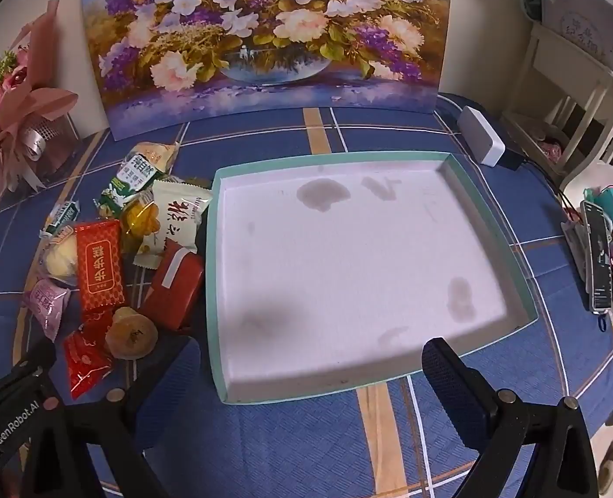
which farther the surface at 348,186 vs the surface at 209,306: the surface at 348,186
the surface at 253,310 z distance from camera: 219 mm
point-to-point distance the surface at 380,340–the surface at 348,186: 171 mm
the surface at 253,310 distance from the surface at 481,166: 381 mm
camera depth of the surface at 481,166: 334 mm
